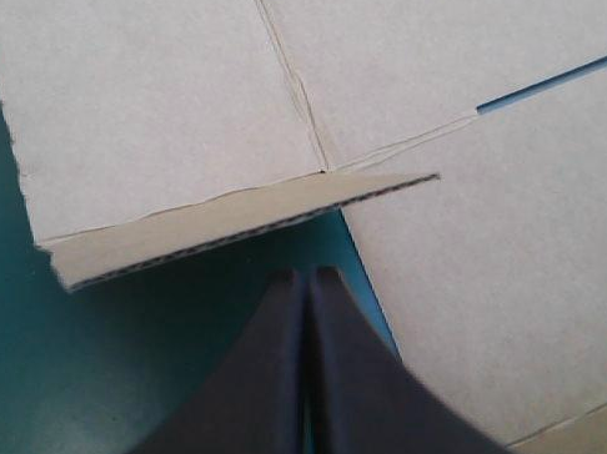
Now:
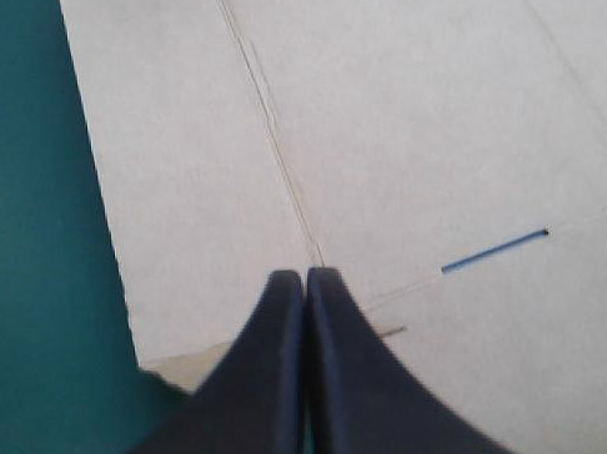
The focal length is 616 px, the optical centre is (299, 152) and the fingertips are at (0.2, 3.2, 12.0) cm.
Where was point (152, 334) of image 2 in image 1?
[57, 200]
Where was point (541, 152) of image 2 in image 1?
out of view
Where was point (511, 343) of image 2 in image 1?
[577, 203]
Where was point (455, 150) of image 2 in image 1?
out of view
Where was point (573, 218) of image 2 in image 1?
out of view
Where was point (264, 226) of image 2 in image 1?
[225, 56]
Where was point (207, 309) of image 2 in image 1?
[141, 166]
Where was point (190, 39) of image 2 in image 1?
out of view
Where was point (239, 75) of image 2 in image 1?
out of view
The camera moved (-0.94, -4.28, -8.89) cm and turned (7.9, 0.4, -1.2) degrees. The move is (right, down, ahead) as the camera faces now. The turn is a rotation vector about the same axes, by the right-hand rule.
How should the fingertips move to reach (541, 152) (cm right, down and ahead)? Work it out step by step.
In image 1: out of view, so can't triangulate
Depth by eye ≈ 33.2 cm
Right of the camera = (x - centre x) · depth / focal length = (541 - 299) · 33.2 / 616 = 13.0 cm
Down from the camera = (y - centre y) · depth / focal length = (152 - 152) · 33.2 / 616 = 0.0 cm
Offset = (right, down, depth) - fingertips = (13.0, 0.0, 33.2) - (0.2, 3.2, 12.0) = (12.8, -3.2, 21.2) cm
Is that point where the fingertips would close? no
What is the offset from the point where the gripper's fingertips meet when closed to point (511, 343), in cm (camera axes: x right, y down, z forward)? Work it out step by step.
In image 1: (577, 203)
Lens distortion: small
With the camera's turn undone = (577, 203) rotated by (-7.9, -0.4, 1.2) degrees = (576, 296)
Disparity in x = 576 - 511 = 65 px
Pixels from centre = 576 - 299 = 277 px
Depth = (focal length · move right - pixels from centre · move ahead) / disparity = (616 · (-0.94) - 277 · (-8.89)) / 65 = (-579.04 - (-2462.53)) / 65 = 1883.49 / 65 = 29.0 cm
Right of the camera ≈ 9.8 cm
Down from the camera ≈ 8.9 cm
Offset = (right, down, depth) - fingertips = (9.8, 8.9, 29.0) - (0.2, 3.2, 12.0) = (9.6, 5.7, 17.0) cm
Is that point where the fingertips would close? no
